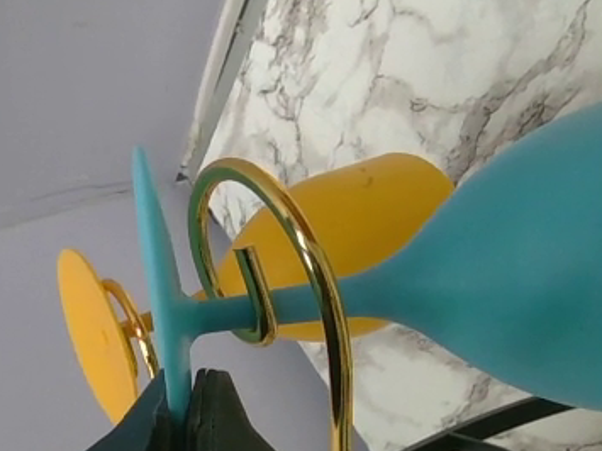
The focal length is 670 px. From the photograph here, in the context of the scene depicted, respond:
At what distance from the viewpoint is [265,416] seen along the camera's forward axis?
1.919ft

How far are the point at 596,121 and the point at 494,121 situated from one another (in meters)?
0.229

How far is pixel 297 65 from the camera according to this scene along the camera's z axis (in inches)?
20.16

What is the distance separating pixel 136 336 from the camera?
227 mm

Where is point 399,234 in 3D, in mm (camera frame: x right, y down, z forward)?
(41, 5, 292)

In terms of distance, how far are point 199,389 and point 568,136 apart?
0.113 meters

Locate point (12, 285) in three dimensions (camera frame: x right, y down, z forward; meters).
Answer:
(-0.259, 0.053, 0.572)

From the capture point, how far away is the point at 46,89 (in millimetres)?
519

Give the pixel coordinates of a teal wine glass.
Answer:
(592, 290)

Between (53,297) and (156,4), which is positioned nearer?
(156,4)

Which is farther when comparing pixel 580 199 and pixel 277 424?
pixel 277 424

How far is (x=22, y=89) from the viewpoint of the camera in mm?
505

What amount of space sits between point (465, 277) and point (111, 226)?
0.544 metres

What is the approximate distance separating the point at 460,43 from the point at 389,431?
29.9 cm

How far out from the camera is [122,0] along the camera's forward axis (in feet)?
1.645

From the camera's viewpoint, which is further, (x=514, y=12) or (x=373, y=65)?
(x=373, y=65)

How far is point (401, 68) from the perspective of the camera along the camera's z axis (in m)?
0.440

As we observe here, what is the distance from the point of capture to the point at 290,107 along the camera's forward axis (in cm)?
52.9
